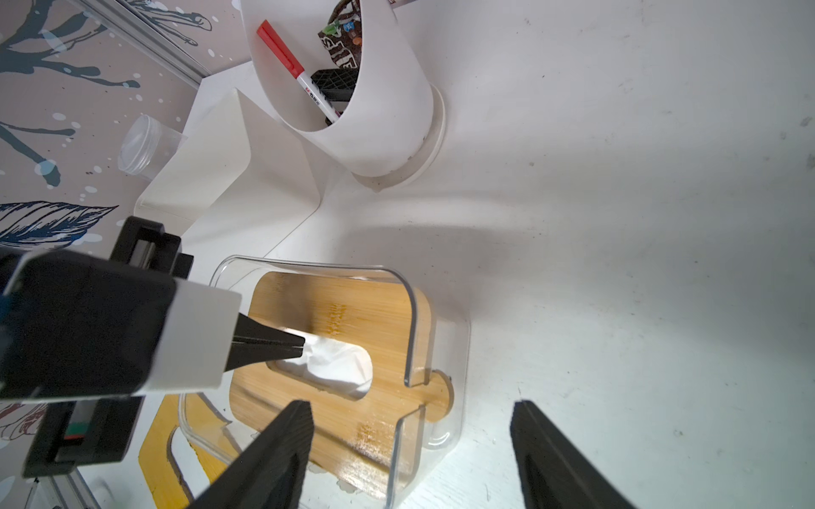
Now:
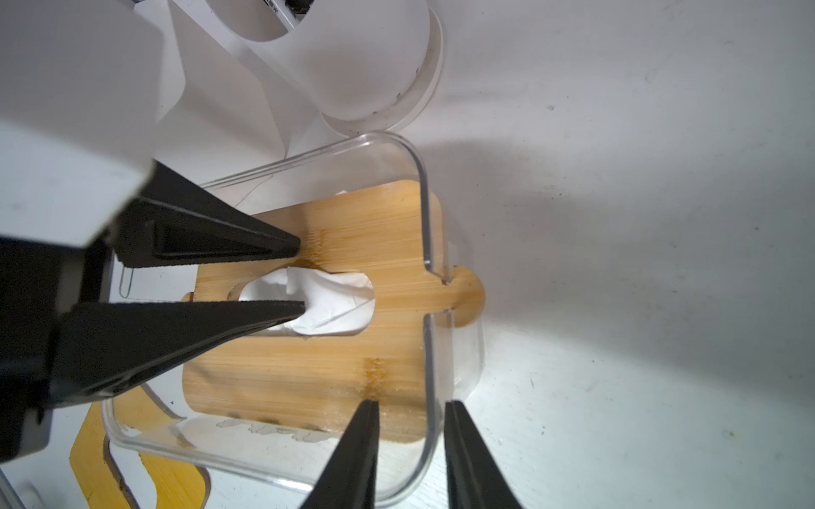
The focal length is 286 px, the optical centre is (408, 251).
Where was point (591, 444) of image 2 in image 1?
hidden
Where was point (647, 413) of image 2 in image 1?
[612, 416]
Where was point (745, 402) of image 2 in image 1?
[691, 407]
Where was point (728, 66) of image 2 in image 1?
[670, 131]
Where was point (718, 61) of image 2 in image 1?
[662, 128]
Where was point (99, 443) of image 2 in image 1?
[163, 444]
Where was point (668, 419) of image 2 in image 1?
[630, 421]
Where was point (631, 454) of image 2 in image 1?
[601, 452]
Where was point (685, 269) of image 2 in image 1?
[640, 295]
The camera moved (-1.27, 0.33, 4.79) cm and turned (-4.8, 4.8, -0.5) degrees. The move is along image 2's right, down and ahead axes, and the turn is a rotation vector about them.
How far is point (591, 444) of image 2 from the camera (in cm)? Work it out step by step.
In image 1: hidden, so can't triangulate
Estimated depth: about 15.4 cm
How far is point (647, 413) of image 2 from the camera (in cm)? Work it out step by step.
In image 1: (612, 416)
Lens distortion: small, but non-square pixels can throw off triangulation
Estimated depth: about 14.8 cm
